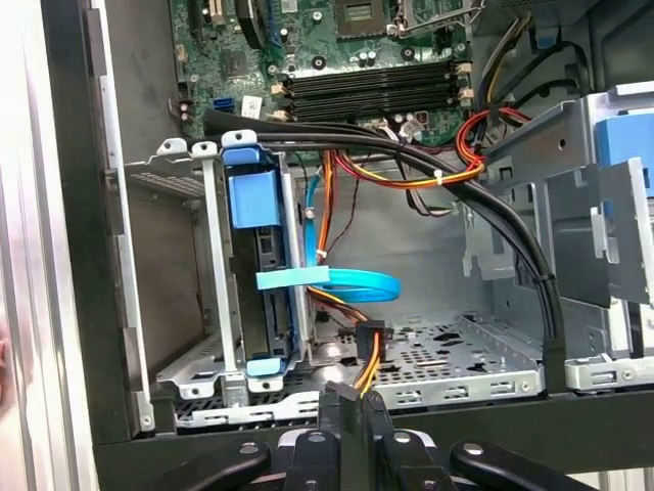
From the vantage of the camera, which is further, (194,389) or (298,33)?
(298,33)

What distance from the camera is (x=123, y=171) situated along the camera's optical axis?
0.193m

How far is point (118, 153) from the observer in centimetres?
19.3

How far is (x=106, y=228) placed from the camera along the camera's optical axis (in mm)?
188

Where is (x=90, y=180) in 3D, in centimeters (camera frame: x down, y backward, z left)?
(-3.2, -18.7, 11.0)

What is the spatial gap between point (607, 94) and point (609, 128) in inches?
0.85

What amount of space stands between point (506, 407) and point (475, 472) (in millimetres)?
98

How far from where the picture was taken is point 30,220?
36.7 centimetres

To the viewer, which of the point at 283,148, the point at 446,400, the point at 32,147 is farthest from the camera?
the point at 32,147

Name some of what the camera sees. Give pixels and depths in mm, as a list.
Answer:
- case [572,425]: 184 mm

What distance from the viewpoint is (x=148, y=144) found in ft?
0.930

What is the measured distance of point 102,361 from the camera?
18.8 centimetres

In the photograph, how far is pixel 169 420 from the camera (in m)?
0.194

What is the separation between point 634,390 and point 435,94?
0.250 metres

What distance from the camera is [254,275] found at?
20.8cm

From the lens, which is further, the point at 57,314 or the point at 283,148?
the point at 57,314

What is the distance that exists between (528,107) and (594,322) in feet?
0.710

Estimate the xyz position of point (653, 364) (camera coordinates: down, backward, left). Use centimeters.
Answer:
(5.4, -18.9, -15.4)
